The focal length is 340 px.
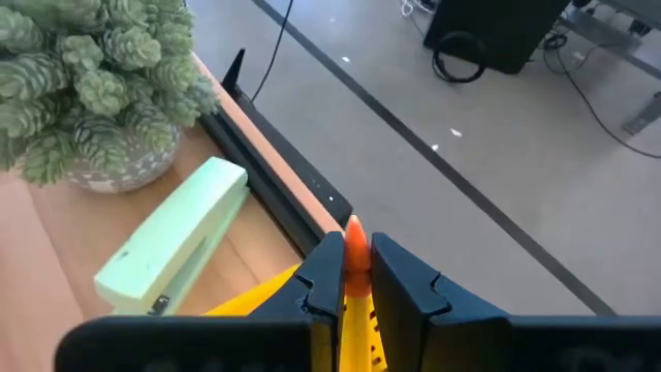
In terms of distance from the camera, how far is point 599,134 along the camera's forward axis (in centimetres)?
180.0

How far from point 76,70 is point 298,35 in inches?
75.95

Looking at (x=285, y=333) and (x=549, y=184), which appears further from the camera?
(x=549, y=184)

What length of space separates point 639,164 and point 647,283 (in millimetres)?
744

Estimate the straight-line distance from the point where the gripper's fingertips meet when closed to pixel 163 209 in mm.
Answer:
141

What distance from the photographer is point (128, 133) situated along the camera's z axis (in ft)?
0.648

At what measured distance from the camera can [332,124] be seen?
1521 millimetres

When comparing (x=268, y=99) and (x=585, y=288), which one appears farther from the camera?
(x=268, y=99)

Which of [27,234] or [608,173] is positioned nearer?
[27,234]

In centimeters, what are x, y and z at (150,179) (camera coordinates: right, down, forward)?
(-13.1, -0.6, 24.6)

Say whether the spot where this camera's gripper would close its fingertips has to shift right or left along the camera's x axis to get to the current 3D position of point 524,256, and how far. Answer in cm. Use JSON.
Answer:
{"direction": "right", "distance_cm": 73.0}

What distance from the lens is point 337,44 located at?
1911mm

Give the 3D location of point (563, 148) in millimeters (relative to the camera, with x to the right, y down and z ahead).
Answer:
(1192, -199, 1688)

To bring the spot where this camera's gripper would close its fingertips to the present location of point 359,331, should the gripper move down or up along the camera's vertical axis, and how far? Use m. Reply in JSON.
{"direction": "down", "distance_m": 0.026}

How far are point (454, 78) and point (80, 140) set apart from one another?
1.956 metres

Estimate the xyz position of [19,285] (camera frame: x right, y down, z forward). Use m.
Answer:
(-0.191, 0.060, 0.205)

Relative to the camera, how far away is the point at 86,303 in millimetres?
205

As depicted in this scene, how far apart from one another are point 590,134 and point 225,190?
217.0 cm

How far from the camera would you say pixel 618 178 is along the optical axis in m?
1.617

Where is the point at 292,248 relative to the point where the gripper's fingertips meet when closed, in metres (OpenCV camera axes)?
(-0.037, 0.026, 0.138)

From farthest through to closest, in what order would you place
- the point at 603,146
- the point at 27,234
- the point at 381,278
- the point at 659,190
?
the point at 603,146, the point at 659,190, the point at 27,234, the point at 381,278

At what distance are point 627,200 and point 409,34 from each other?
145.4 cm

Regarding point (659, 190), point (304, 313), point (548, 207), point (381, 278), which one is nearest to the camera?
point (304, 313)

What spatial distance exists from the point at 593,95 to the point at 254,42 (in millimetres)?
2023

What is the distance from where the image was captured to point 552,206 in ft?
4.728

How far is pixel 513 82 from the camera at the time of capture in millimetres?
1958

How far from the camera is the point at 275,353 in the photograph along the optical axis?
36 millimetres
